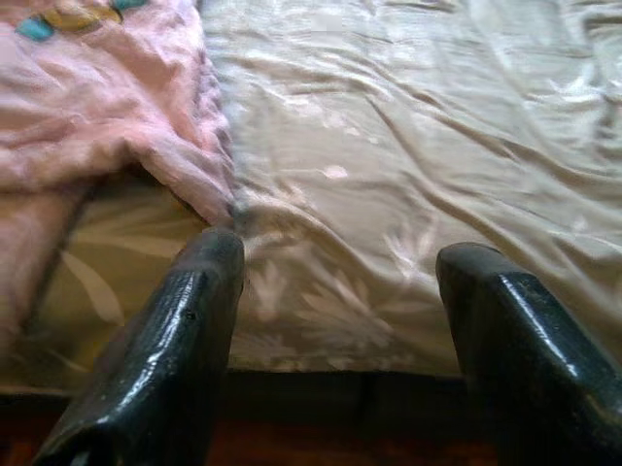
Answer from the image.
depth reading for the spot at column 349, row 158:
38cm
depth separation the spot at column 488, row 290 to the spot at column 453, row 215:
27cm
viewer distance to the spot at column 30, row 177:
30cm
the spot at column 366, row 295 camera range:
31cm
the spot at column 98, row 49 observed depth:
38cm
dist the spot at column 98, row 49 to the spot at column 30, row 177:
16cm
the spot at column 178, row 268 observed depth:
7cm
